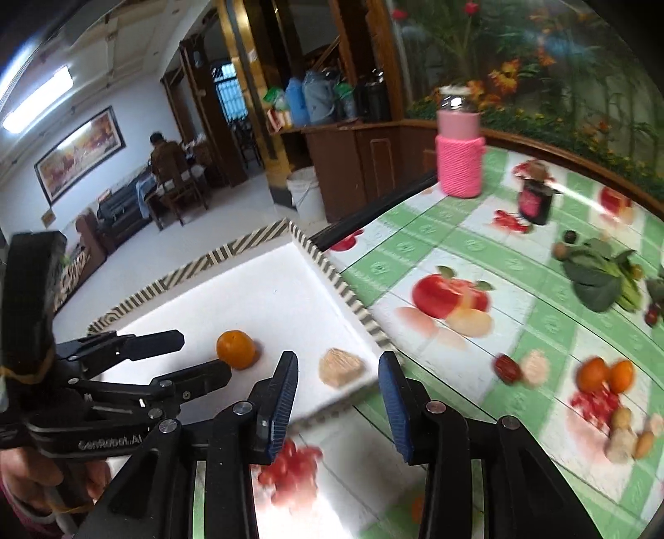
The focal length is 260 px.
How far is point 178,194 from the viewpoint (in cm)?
254.3

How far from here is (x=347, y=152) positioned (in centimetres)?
127.8

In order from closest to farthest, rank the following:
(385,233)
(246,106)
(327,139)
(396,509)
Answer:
(396,509), (385,233), (327,139), (246,106)

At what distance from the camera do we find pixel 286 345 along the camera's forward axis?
0.729ft

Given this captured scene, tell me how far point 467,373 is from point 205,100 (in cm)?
381.8

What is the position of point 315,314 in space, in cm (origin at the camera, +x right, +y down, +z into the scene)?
(-1.7, 1.8, 24.2)

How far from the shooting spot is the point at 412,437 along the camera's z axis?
0.07 metres

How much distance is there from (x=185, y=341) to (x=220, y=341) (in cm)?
7.7

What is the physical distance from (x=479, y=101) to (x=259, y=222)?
1.92 metres

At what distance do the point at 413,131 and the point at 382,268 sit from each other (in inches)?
46.45

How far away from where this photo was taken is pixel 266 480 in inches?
5.79

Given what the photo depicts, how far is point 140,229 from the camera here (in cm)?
316.2

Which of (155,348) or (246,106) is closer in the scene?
(155,348)

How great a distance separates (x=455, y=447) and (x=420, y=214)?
13.70 inches

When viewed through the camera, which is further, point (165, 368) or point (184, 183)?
point (184, 183)

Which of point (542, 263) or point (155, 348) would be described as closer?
point (155, 348)

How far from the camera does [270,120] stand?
1532 mm

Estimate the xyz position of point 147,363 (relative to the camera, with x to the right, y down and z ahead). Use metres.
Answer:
(-0.212, 0.078, 0.227)

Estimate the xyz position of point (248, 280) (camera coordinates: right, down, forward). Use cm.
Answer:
(-10.0, -1.8, 28.9)

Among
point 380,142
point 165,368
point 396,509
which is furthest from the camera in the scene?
point 380,142

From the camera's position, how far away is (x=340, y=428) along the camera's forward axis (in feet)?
0.56

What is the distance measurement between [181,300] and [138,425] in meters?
0.24

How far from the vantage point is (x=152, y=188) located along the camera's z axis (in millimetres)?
2516
